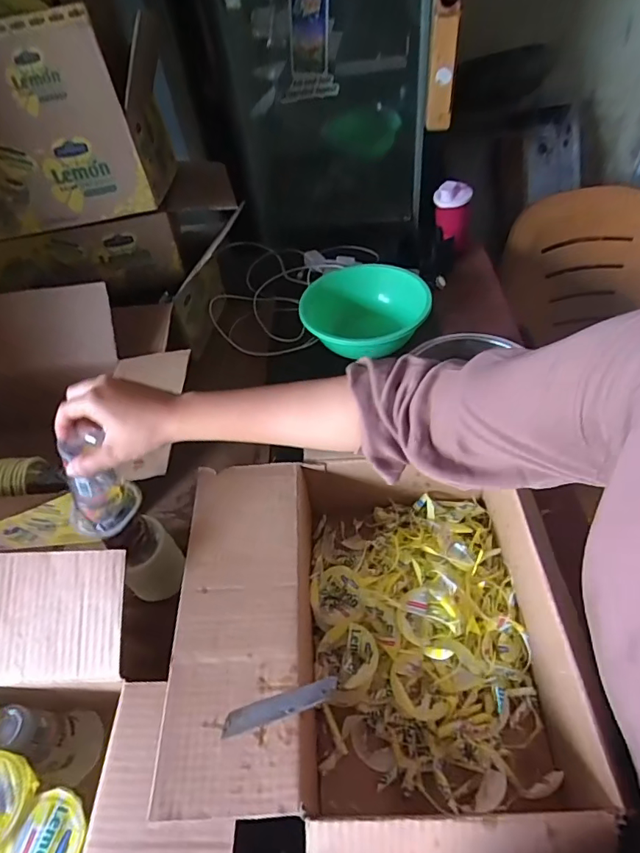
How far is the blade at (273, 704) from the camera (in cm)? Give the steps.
Edge pixels: (222, 727), (337, 686)
Real span ≈ 10.5 cm
Span in pixels = sqrt((337 - 222)^2 + (727 - 686)^2) = 122 px
Focal length ≈ 480 px
Distance from the camera = focal length * real span / span in pixels = 480 * 10.5 / 122 = 41.3 cm
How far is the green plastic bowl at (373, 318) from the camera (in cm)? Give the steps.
Edge pixels: (298, 310), (431, 310)
Real span ≈ 24.9 cm
Span in pixels = 431 - 298 = 133 px
Distance from the camera = focal length * real span / span in pixels = 480 * 24.9 / 133 = 89.9 cm
